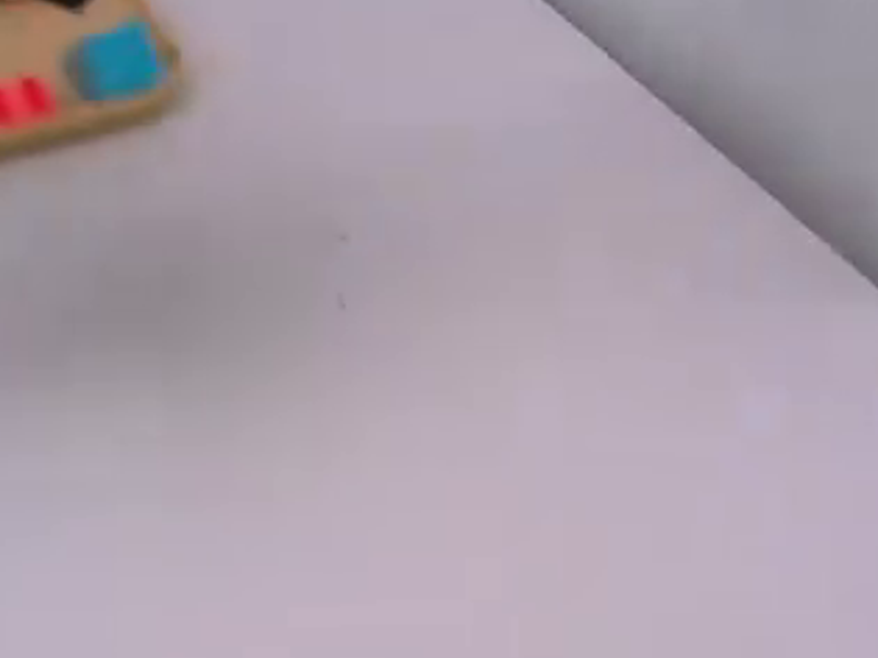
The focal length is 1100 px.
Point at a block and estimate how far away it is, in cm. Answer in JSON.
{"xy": [115, 62], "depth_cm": 47.5}
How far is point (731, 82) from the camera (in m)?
0.50
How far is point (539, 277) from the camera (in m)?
0.43
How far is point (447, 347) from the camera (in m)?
0.40
